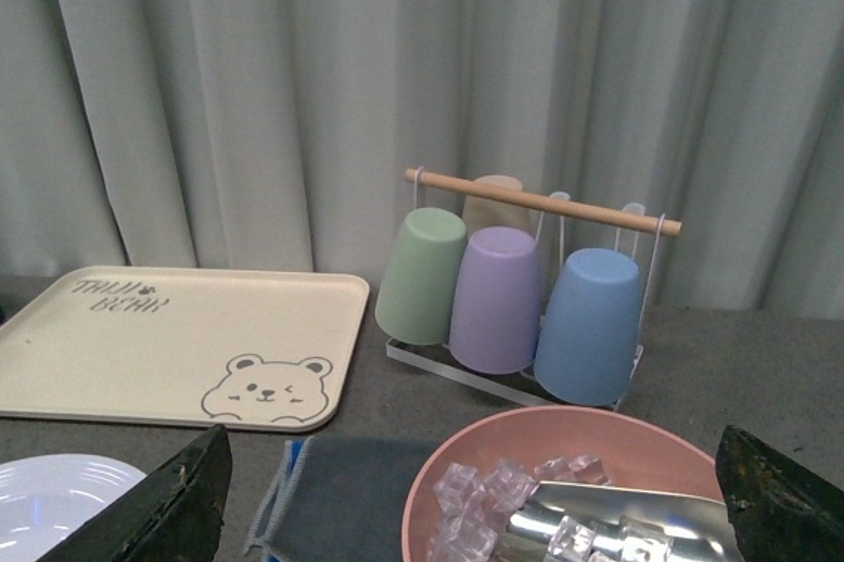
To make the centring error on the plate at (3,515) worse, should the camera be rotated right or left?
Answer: right
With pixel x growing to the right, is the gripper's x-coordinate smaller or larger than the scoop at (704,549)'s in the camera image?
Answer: smaller
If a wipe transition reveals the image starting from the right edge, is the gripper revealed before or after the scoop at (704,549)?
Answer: after
